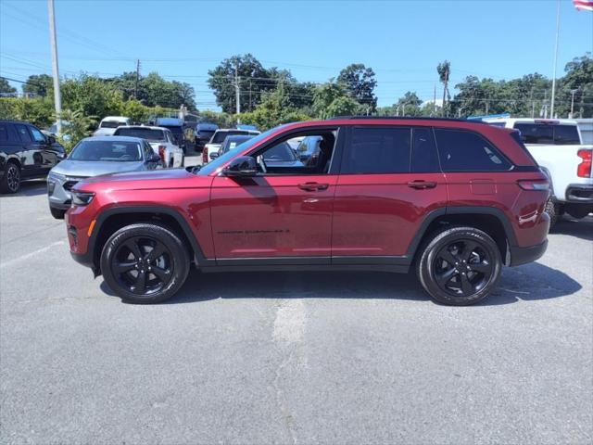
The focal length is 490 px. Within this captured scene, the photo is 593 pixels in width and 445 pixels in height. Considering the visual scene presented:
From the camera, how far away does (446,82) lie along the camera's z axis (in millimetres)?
61594

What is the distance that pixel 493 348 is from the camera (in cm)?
406

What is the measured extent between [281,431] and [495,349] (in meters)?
2.07

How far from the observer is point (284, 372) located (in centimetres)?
360

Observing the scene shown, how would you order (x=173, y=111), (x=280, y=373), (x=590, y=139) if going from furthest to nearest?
(x=173, y=111) → (x=590, y=139) → (x=280, y=373)

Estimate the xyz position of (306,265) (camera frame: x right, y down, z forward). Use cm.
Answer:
(10, 43, 498)

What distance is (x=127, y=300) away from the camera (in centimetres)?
500

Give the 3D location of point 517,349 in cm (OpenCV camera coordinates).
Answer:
(180, 104, 404)

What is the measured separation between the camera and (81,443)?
2777 mm

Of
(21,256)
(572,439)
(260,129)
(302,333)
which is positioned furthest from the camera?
(260,129)

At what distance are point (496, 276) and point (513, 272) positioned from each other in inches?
63.4

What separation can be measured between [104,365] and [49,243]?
485 centimetres

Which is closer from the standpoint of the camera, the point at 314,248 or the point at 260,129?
the point at 314,248

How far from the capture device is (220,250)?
4898 millimetres

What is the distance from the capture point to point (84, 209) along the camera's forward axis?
491cm

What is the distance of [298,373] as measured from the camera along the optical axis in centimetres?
359

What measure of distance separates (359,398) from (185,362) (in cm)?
134

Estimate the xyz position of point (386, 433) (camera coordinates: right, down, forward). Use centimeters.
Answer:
(53, 123, 289)

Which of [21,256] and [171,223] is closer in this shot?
[171,223]

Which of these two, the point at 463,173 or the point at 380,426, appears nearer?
the point at 380,426

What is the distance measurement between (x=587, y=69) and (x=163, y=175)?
90.6 meters

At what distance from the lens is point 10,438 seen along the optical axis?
9.20 ft

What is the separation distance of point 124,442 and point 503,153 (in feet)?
14.1
